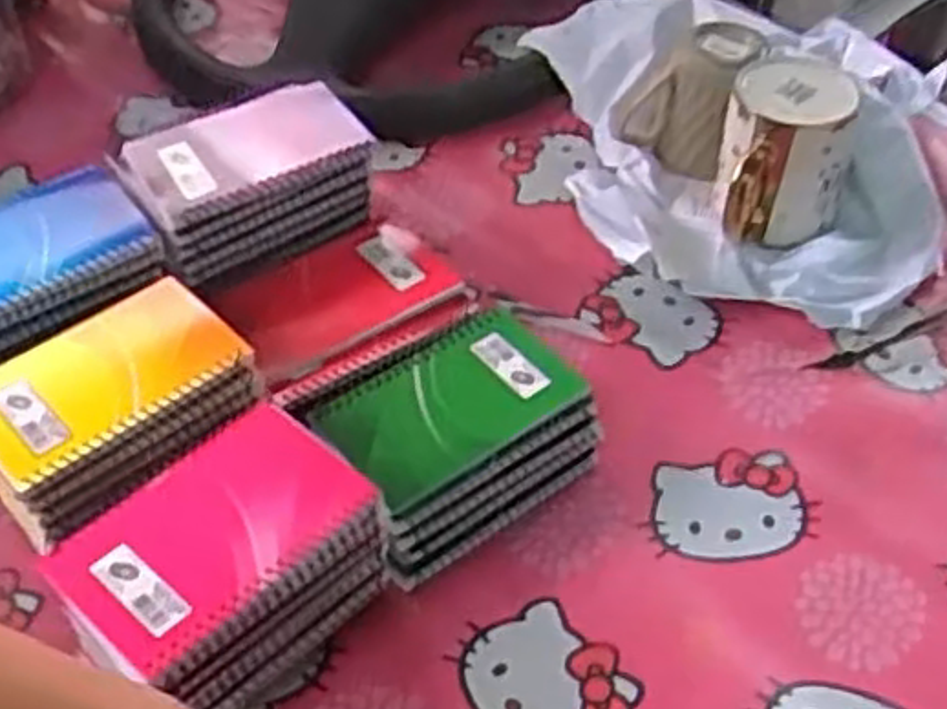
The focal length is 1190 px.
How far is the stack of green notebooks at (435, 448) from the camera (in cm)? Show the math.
Edges: (382, 510), (591, 386)
Physical size ≈ 13.2 cm
Size in pixels = √((591 - 382)² + (510 - 386)²) = 243 px
Distance = focal length · physical size / size in pixels = 1190 · 13.2 / 243 = 64.6 cm
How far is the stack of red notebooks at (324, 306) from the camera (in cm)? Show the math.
Edges: (263, 386), (462, 276)
Physical size ≈ 13.7 cm
Size in pixels = √((462 - 263)² + (386 - 276)²) = 227 px
Distance = focal length · physical size / size in pixels = 1190 · 13.7 / 227 = 71.8 cm
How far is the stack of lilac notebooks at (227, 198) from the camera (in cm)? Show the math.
Edges: (150, 219), (373, 137)
Physical size ≈ 14.7 cm
Size in pixels = √((373 - 150)² + (219 - 137)²) = 238 px
Distance = focal length · physical size / size in pixels = 1190 · 14.7 / 238 = 73.5 cm
